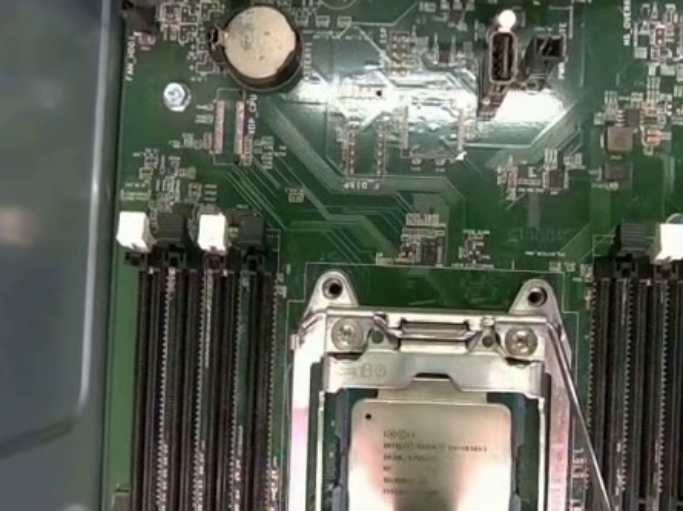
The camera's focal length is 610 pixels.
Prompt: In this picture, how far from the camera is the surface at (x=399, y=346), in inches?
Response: It's 6.3 in away.

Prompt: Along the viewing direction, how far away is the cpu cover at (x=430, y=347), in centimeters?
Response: Roughly 15.8 cm from the viewpoint.

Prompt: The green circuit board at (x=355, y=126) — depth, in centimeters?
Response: Approximately 17.2 cm.

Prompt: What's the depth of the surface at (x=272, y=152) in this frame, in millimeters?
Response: Somewhere near 174 mm.

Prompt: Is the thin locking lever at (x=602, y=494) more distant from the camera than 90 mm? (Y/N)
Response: Y

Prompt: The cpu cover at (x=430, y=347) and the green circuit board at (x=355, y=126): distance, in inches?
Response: 2.5 in or so.

